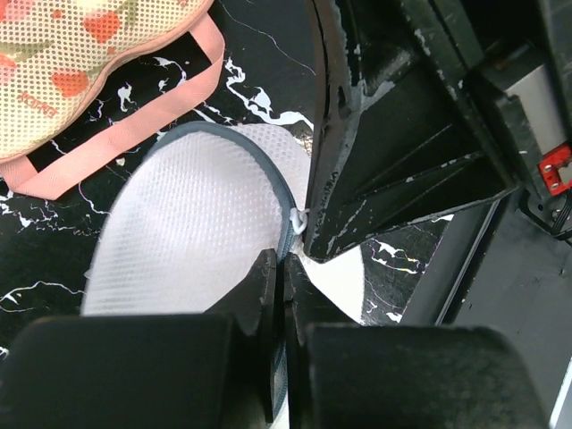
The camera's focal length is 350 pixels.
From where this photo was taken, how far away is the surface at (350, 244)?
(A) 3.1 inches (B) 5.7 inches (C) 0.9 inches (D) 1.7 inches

B

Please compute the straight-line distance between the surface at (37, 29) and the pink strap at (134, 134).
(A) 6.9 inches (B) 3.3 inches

B

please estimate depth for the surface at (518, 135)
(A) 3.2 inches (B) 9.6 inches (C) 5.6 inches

A

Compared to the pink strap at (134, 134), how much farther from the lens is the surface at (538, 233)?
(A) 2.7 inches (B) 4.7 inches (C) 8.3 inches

A

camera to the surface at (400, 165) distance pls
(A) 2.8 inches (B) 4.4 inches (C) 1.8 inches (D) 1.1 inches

B

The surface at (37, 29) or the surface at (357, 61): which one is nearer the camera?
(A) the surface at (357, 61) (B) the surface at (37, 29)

A

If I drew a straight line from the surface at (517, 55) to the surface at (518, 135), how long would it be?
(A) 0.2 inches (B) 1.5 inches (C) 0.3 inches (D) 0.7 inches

D

